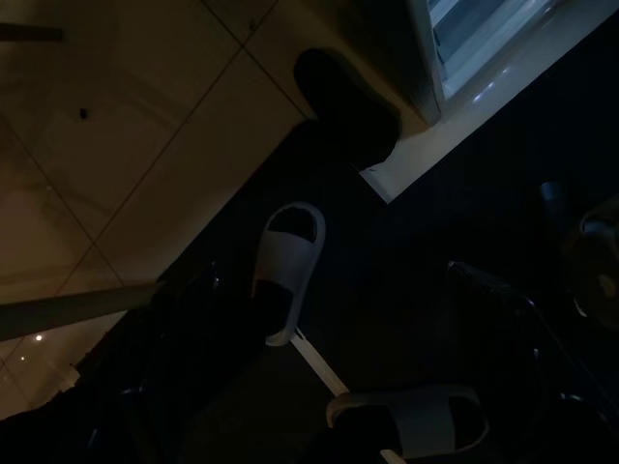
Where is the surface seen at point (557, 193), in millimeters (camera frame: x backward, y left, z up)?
(-541, -335, 51)

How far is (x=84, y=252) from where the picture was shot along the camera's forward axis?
2.677 ft

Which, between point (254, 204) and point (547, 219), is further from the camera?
point (254, 204)

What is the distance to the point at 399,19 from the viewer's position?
20.5 centimetres

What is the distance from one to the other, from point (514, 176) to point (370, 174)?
203mm

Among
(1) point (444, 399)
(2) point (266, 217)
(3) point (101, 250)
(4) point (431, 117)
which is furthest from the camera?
(3) point (101, 250)

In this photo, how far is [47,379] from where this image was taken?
2.792 feet

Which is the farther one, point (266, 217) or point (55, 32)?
point (55, 32)

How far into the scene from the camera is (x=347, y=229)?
0.63m

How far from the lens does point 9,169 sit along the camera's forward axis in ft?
2.88

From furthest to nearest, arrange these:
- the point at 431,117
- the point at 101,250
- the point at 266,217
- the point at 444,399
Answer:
the point at 101,250
the point at 266,217
the point at 444,399
the point at 431,117

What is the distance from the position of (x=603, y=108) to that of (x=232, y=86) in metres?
0.55

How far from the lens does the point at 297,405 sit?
2.192 ft

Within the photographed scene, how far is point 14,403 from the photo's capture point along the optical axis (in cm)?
88.5

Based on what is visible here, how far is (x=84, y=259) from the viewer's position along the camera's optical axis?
0.82m

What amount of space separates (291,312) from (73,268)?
0.51 m

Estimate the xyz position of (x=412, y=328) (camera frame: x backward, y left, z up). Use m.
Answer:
(-0.607, -0.151, -0.151)

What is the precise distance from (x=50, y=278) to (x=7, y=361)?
0.750 ft

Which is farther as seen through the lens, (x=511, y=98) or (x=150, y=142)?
(x=150, y=142)

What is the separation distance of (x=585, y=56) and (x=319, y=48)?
367 millimetres

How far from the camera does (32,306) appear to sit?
0.48m

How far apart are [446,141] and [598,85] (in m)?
0.20

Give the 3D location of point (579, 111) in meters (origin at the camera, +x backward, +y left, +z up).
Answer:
(-0.529, -0.357, 0.160)
